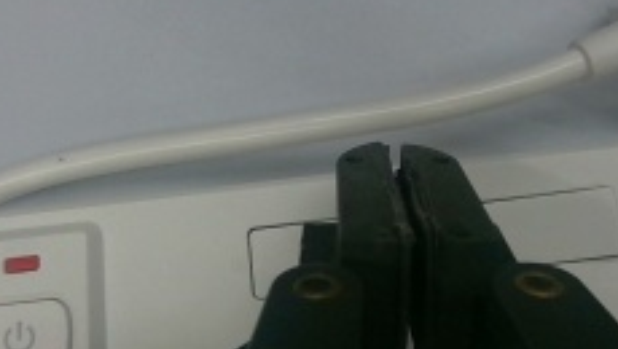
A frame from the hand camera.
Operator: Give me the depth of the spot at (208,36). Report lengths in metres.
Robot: That's 0.152m.
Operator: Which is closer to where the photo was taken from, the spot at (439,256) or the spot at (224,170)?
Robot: Looks like the spot at (439,256).
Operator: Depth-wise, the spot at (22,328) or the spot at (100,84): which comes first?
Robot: The spot at (22,328) is in front.
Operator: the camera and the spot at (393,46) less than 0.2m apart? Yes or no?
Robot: yes
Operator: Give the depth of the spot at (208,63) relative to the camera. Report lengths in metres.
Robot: It's about 0.150m away.
